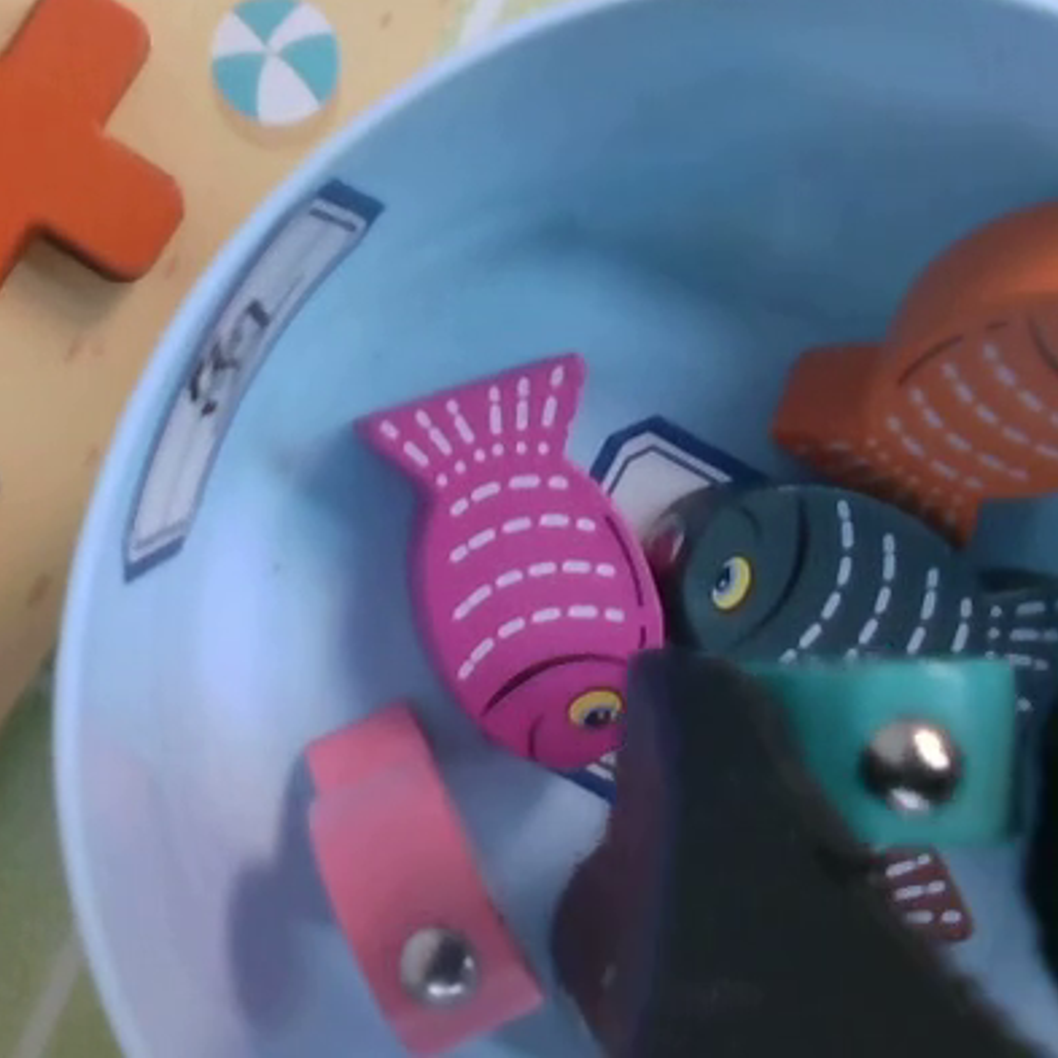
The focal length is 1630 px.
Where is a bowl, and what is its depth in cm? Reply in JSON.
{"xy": [230, 655], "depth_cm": 16.1}
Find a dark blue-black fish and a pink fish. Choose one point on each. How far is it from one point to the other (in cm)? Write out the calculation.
Dark blue-black fish: at (835, 577), depth ≈ 15.2 cm
Pink fish: at (512, 558), depth ≈ 15.4 cm
Gap across the image ≈ 3.0 cm
Depth gap = 15.4 − 15.2 = 0.2 cm
Total distance = √(gap across the image² + depth gap²) = √(3.0² + 0.2²) = 3.0 cm
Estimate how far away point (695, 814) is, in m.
0.087
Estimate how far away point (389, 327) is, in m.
0.156
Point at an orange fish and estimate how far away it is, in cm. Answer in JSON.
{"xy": [1010, 370], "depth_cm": 14.0}
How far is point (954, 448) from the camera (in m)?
0.149
